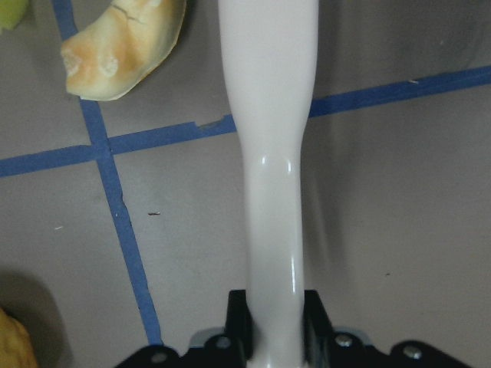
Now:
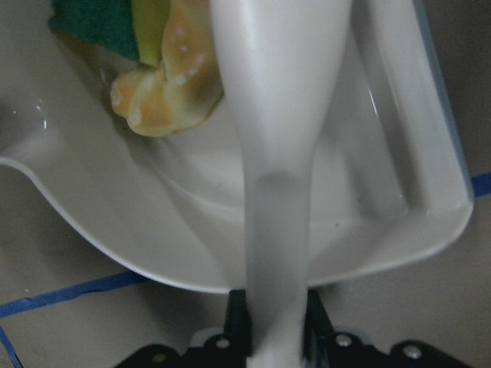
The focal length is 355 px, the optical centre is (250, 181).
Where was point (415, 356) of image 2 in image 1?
on the gripper
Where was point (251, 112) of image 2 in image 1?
moved
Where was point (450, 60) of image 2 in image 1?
out of view
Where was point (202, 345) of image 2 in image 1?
on the gripper
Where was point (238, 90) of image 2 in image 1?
moved
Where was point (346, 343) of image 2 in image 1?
on the gripper
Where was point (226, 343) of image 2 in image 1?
on the gripper
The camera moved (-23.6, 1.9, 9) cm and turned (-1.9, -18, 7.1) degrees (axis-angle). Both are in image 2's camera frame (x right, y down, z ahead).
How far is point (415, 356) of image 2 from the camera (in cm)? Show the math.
Match in image 1: it moves with the camera, so can't triangulate
Estimated depth ~ 10.2 cm
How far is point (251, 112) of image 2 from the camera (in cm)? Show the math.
Match in image 1: it moved, so can't triangulate
Estimated depth ~ 11.4 cm
